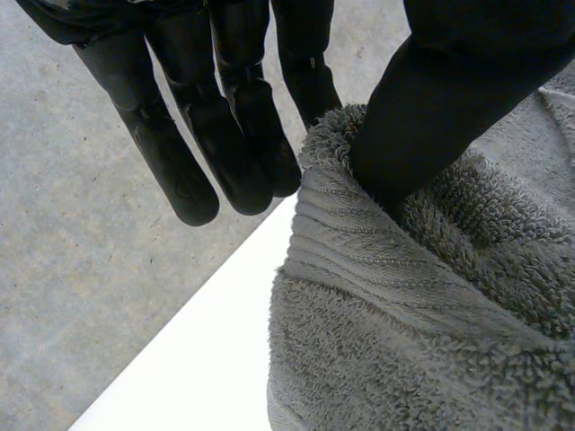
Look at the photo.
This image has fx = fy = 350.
> Let me know the depth of pixel column 5, row 145.
The camera is 529 mm from pixel column 5, row 145.
> I'm trying to tell which is farther from the camera, pixel column 341, row 85 or pixel column 35, row 188.
Probably pixel column 341, row 85.
> Range to pixel column 66, row 79?
Looks like 559 mm.
> Estimate the distance between the camera and pixel column 169, row 282.
Depth: 633 mm.
> What depth does the camera see pixel column 66, row 279 at?
It's 566 mm away.
